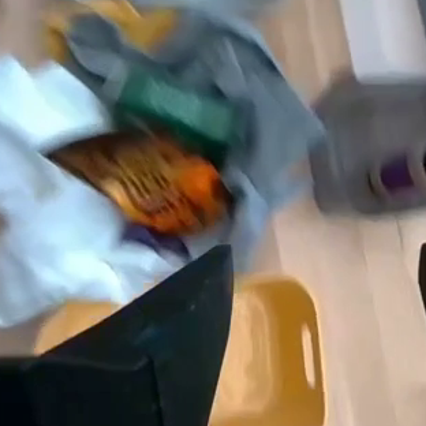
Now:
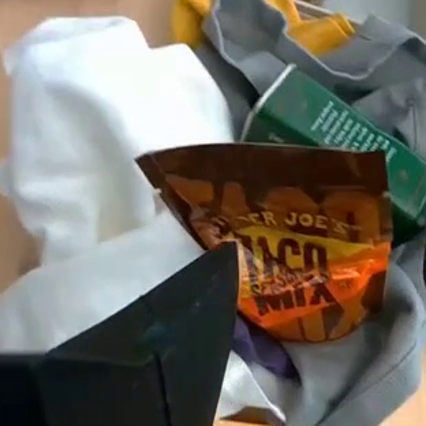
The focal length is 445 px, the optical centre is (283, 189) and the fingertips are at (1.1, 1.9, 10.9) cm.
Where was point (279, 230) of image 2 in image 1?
[138, 171]
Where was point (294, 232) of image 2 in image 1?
[148, 170]
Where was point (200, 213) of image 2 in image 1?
[90, 173]
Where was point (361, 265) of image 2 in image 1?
[201, 179]
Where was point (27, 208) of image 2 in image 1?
out of view
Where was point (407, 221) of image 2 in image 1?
[219, 144]
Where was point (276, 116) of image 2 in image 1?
[127, 102]
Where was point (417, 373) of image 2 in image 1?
[257, 229]
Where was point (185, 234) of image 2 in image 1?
[88, 187]
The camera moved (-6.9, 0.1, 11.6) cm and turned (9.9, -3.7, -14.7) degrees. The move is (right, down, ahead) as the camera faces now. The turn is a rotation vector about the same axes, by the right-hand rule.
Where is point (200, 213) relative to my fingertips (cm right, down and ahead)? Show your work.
Same point in image 1: (90, 173)
Lens distortion: small
Corrected for the turn = (90, 173) rotated by (-9.9, 3.7, 14.7) degrees = (123, 205)
Parallax in x = 123 − 200 = -77 px
Pixels from centre = 123 − 283 = -160 px
Depth = (focal length × move right − pixels from centre × move ahead) ÷ parallax = (445 × (-6.9) − (-160) × 11.6) ÷ (-77) = (-3070.5 − (-1856)) ÷ (-77) = -1214.5 ÷ (-77) = 15.8 cm
Right of the camera = (x − centre x) × depth ÷ focal length = (200 − 283) × 15.8 ÷ 445 = -2.9 cm
Down from the camera = (y − centre y) × depth ÷ focal length = (213 − 189) × 15.8 ÷ 445 = 0.9 cm
From the fingertips = (right, down, depth) − fingertips = (-2.9, 0.9, 15.8) − (1.1, 1.9, 10.9) = (-4.0, -1.0, 4.9) cm
Between the fingers? no
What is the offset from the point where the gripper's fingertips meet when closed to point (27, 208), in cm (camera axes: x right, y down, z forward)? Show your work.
Same point in image 1: out of view, so can't triangulate
Estimated depth ≈ 16.1 cm
Right of the camera = (x − centre x) × depth ÷ focal length = (27 − 283) × 16.1 ÷ 445 = -9.3 cm
Down from the camera = (y − centre y) × depth ÷ focal length = (208 − 189) × 16.1 ÷ 445 = 0.7 cm
From the fingertips = (right, down, depth) − fingertips = (-9.3, 0.7, 16.1) − (1.1, 1.9, 10.9) = (-10.4, -1.2, 5.2) cm
Between the fingers? no
